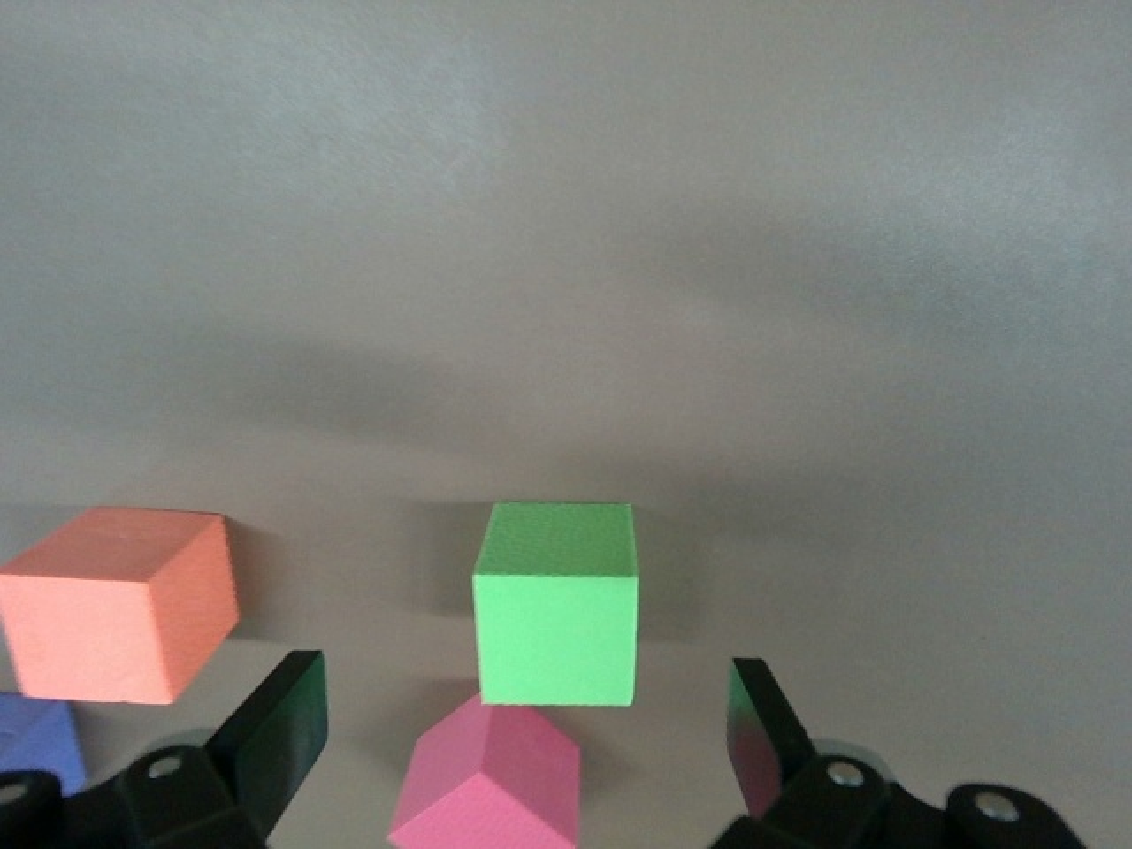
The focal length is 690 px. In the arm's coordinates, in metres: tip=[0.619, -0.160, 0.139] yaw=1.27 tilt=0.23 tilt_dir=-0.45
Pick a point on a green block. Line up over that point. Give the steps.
Green block: pixel (556, 602)
Going straight down, the gripper lands at: (558, 470)
Offset right in the image ≈ 0.001 m
Offset up in the image ≈ -0.028 m
Image right, in the arm's axes = (cos(yaw), sin(yaw)) = (cos(1.27), sin(1.27)) = (0.296, 0.955)
Image up, in the arm's axes = (-sin(yaw), cos(yaw)) = (-0.955, 0.296)
Move = offset right × image right + offset up × image up = 0.001 × (0.296, 0.955) + (-0.028) × (-0.955, 0.296) = (0.027, -0.007) m
New position = tip + move = (0.619, -0.160) + (0.027, -0.007) = (0.646, -0.167) m
Length of the move = √(0.027² + (-0.007)²) = 0.028 m
Lined up to begin with (within 0.02 m)? 0.028 ≥ 0.02, so no
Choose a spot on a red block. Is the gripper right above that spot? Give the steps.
Red block: pixel (487, 780)
Going straight down, the gripper lands at: (558, 470)
Offset right in the image ≈ -0.031 m
Offset up in the image ≈ -0.120 m
Image right, in the arm's axes = (cos(yaw), sin(yaw)) = (cos(1.27), sin(1.27)) = (0.296, 0.955)
Image up, in the arm's axes = (-sin(yaw), cos(yaw)) = (-0.955, 0.296)
Move = offset right × image right + offset up × image up = -0.031 × (0.296, 0.955) + (-0.120) × (-0.955, 0.296) = (0.105, -0.065) m
New position = tip + move = (0.619, -0.160) + (0.105, -0.065) = (0.724, -0.225) m
Length of the move = √(0.105² + (-0.065)²) = 0.123 m
Lined up (within 0.02 m)? 0.123 ≥ 0.02, so no
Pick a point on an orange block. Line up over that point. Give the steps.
Orange block: pixel (121, 602)
Going straight down, the gripper lands at: (558, 470)
Offset right in the image ≈ -0.169 m
Offset up in the image ≈ -0.033 m
Image right, in the arm's axes = (cos(yaw), sin(yaw)) = (cos(1.27), sin(1.27)) = (0.296, 0.955)
Image up, in the arm's axes = (-sin(yaw), cos(yaw)) = (-0.955, 0.296)
Move = offset right × image right + offset up × image up = -0.169 × (0.296, 0.955) + (-0.033) × (-0.955, 0.296) = (-0.019, -0.171) m
New position = tip + move = (0.619, -0.160) + (-0.019, -0.171) = (0.600, -0.331) m
Length of the move = √((-0.019)² + (-0.171)²) = 0.172 m
Lined up to begin with (within 0.02 m)? 0.172 ≥ 0.02, so no
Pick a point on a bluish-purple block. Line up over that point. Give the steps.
Bluish-purple block: pixel (36, 743)
Going straight down, the gripper lands at: (558, 470)
Offset right in the image ≈ -0.266 m
Offset up in the image ≈ -0.141 m
Image right, in the arm's axes = (cos(yaw), sin(yaw)) = (cos(1.27), sin(1.27)) = (0.296, 0.955)
Image up, in the arm's axes = (-sin(yaw), cos(yaw)) = (-0.955, 0.296)
Move = offset right × image right + offset up × image up = -0.266 × (0.296, 0.955) + (-0.141) × (-0.955, 0.296) = (0.056, -0.296) m
New position = tip + move = (0.619, -0.160) + (0.056, -0.296) = (0.675, -0.456) m
Length of the move = √(0.056² + (-0.296)²) = 0.301 m
Lined up to begin with (within 0.02 m)? 0.301 ≥ 0.02, so no
